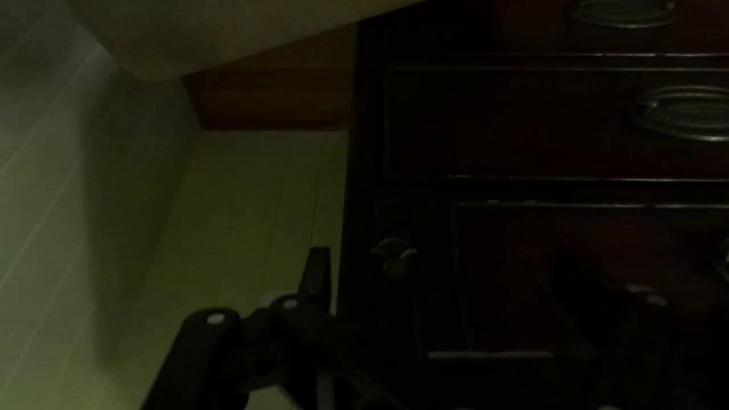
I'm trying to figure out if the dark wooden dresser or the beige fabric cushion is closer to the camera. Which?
the dark wooden dresser
